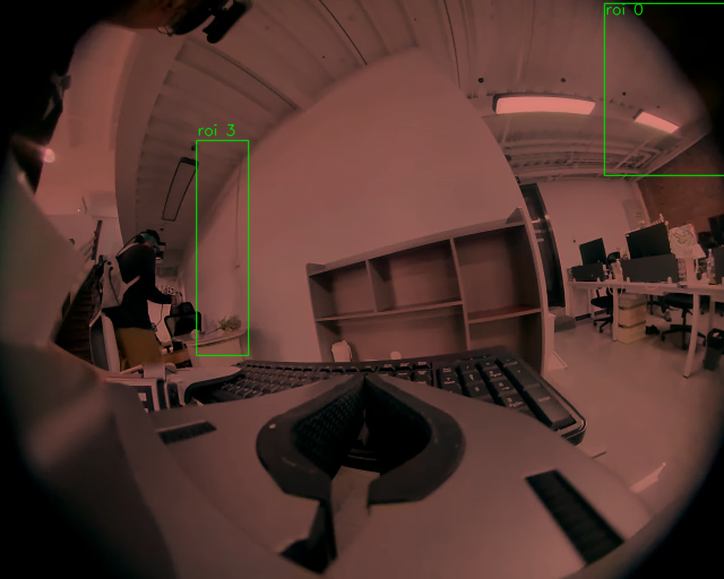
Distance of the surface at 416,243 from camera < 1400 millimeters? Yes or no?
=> Yes
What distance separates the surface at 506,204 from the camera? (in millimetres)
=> 523
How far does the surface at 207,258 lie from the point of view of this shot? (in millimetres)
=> 1836
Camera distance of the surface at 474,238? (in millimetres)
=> 527
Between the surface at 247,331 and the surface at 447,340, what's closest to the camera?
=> surface at 447,340
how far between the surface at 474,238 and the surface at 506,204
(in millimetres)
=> 239
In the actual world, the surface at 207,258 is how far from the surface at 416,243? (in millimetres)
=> 2669
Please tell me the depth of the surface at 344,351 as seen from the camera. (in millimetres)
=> 782
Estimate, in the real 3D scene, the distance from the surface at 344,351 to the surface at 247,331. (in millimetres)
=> 1103
